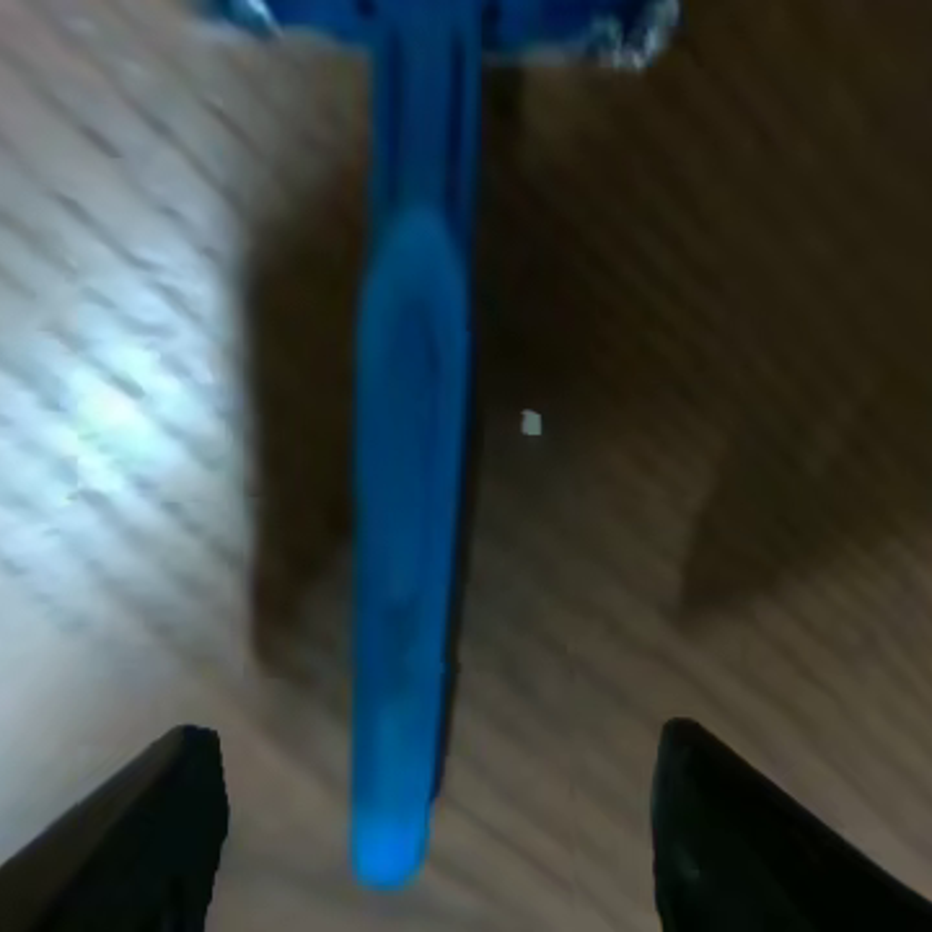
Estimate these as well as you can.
Q1. Which way is the razor seen at (415, 467) from the fingertips, left or right, and how far?
A1. right 1 millimetre

Q2. For the gripper to line up with the razor seen at (415, 467), what vertical move in the gripper's own frame is needed?
(A) up 32 millimetres (B) down 32 millimetres
A2. A

Q3. From the tips of the fingers, how far forward along the approach axis is the razor seen at (415, 467)?
A3. 11 millimetres

